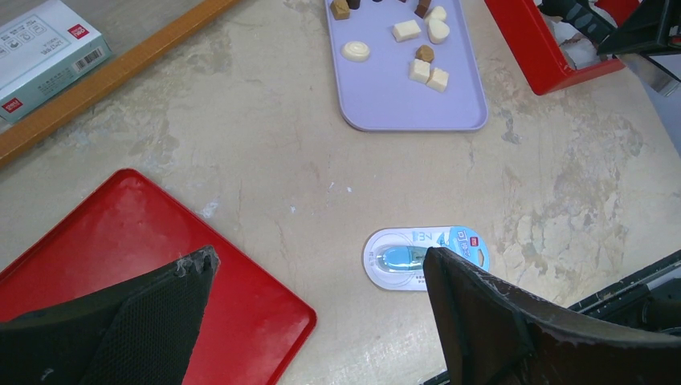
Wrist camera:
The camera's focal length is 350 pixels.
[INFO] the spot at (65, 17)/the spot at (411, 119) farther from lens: the spot at (411, 119)
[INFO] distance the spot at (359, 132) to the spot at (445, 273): 32.1 centimeters
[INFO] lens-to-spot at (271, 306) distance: 35.0 centimeters
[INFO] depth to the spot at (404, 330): 38.5 centimeters
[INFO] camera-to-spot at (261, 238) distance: 36.6 centimeters
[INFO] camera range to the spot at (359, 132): 43.2 centimeters
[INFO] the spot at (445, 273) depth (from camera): 13.1 centimeters
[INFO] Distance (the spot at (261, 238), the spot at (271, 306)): 7.1 centimeters
